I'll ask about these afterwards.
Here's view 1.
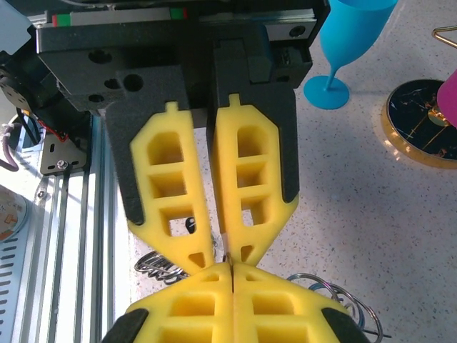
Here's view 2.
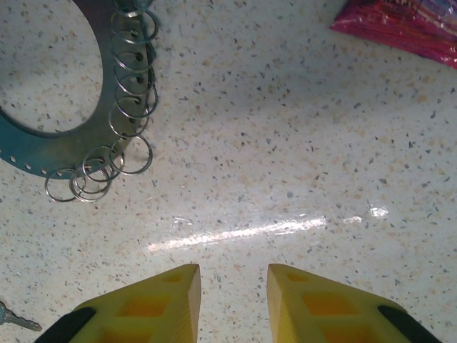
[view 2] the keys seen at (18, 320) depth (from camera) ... 235 mm
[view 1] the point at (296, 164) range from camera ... 97 mm
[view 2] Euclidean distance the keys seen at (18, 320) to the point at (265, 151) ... 254 mm
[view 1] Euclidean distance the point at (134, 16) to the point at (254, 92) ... 44 mm
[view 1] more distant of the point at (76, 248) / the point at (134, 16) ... the point at (76, 248)
